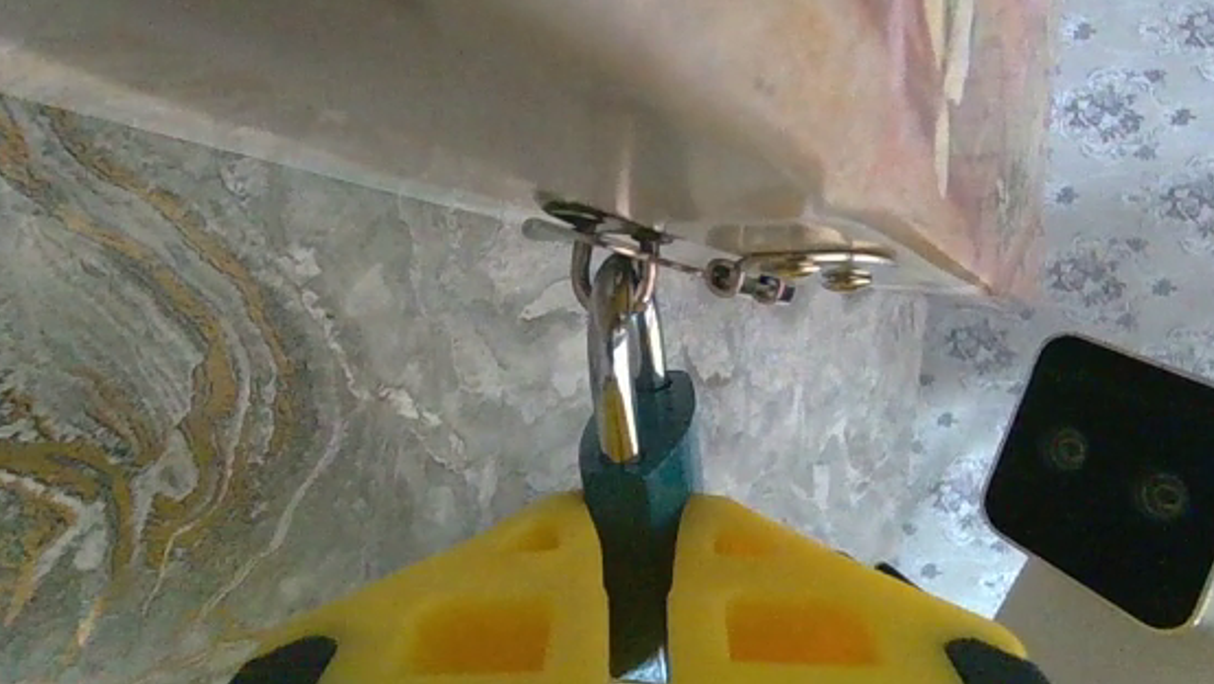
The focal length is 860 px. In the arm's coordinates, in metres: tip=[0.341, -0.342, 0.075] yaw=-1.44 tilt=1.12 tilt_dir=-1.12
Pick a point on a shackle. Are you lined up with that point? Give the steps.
Shackle: at (616, 323)
Spot straight below the gripper: (269, 446)
Offset right in the picture ~ 0.000 m
Offset up in the picture ~ 0.025 m
Picture right, in the arm's axes = (cos(yaw), sin(yaw)) = (cos(-1.44), sin(-1.44)) = (0.130, -0.991)
Picture up, in the arm's axes = (-sin(yaw), cos(yaw)) = (0.991, 0.130)
Move = offset right * picture right + offset up * picture up = 0.000 * (0.130, -0.991) + 0.025 * (0.991, 0.130) = (0.025, 0.003) m
Goal = tip + move = (0.341, -0.342) + (0.025, 0.003) = (0.366, -0.339) m
Length of the move = sqrt(0.025**2 + 0.003**2) = 0.025 m
Lined up (within 0.02 m)? 0.025 >= 0.02, so no
